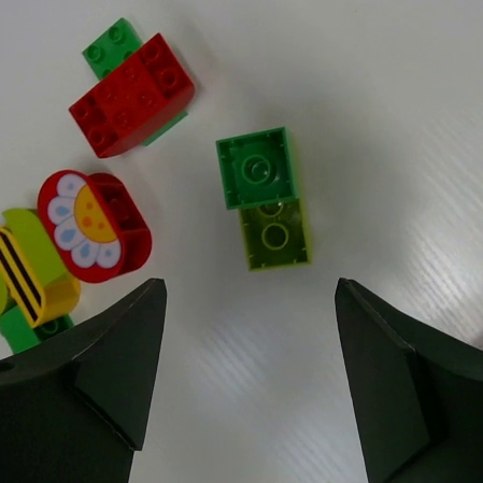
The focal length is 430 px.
Input: After a horizontal flip of the image, would the lime brick at (274,233) sit on the left side of the red brick at (130,96)?
Output: yes
Input: From the camera's view, is the claim 'the red brick at (130,96) is not right of the green brick at (257,166)' mistaken?
Output: no
Input: Were the photo printed and hung upside down on a wall, which of the lime brick at (274,233) or the red brick at (130,96) would be seen nearer the ceiling?
Output: the lime brick
